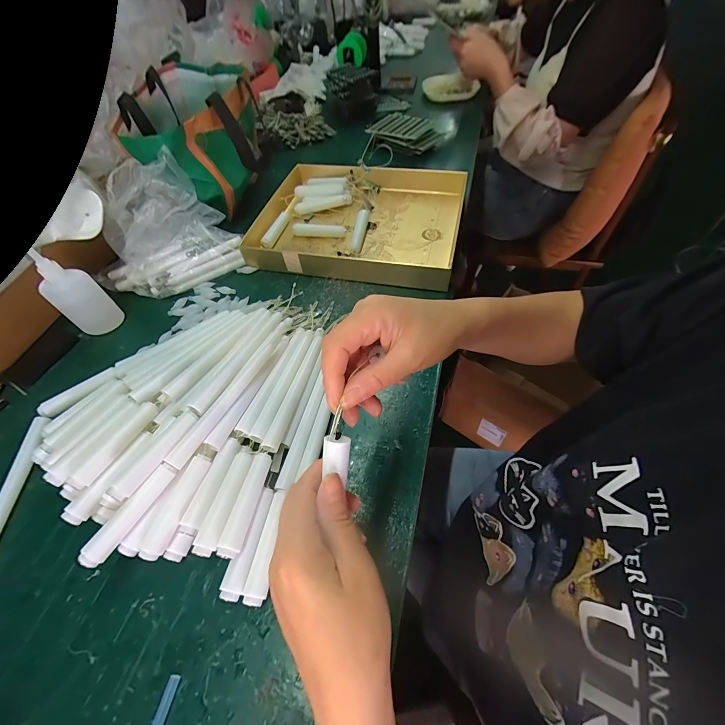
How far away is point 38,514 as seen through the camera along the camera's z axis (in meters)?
0.335

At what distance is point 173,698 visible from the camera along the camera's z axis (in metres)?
0.253

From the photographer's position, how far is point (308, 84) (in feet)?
2.947

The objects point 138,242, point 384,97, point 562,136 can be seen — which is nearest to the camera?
point 138,242

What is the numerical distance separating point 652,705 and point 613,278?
163.3cm

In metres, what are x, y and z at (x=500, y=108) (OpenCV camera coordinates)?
(0.313, -0.577, 0.765)

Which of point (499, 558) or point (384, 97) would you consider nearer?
point (499, 558)

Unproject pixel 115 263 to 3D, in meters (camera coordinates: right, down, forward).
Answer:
(-0.376, -0.151, 0.513)

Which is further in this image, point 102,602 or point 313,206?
point 313,206

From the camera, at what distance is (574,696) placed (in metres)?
0.202

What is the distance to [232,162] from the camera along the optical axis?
1.734 ft

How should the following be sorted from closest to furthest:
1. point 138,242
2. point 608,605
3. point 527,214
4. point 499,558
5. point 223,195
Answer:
point 608,605 < point 499,558 < point 138,242 < point 223,195 < point 527,214

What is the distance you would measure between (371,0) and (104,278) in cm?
81.6

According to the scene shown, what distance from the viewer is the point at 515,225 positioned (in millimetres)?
1041

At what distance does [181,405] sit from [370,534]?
221 mm

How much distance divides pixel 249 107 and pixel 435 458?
2.184 feet

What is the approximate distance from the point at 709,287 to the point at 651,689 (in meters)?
0.236

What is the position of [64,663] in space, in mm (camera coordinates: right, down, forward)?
(-236, 239, 267)

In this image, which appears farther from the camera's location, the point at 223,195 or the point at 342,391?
the point at 223,195

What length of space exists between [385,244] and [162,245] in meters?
0.332

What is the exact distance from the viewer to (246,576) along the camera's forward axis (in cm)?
28.4

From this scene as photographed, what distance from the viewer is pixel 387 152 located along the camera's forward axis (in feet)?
2.230

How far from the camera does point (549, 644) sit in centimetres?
23.5
